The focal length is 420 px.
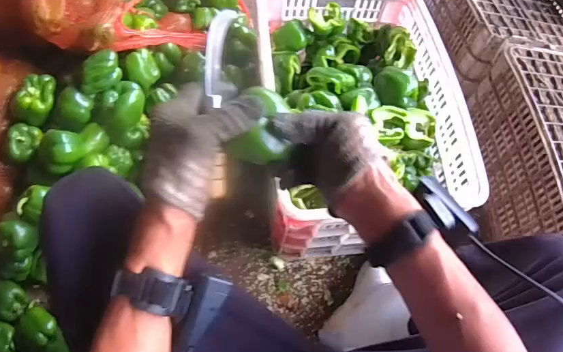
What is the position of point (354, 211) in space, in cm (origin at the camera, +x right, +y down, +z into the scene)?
(6.3, 3.0, 35.9)

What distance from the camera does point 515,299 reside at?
1.141 ft

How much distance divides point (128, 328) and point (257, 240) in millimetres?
565

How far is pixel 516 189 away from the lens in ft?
2.644

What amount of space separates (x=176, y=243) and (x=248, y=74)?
0.634 metres

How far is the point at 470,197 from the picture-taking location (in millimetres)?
666

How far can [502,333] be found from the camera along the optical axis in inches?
11.46

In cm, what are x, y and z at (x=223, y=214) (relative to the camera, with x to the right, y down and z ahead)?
(-11.8, 7.9, 85.4)

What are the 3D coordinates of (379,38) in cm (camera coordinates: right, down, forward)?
(21.2, -29.7, 85.2)

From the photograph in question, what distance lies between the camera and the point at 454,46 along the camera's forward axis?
96.8cm

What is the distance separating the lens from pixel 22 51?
33.89 inches

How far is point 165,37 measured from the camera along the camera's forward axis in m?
0.806

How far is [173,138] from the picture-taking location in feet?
1.049

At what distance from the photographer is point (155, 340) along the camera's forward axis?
319 mm
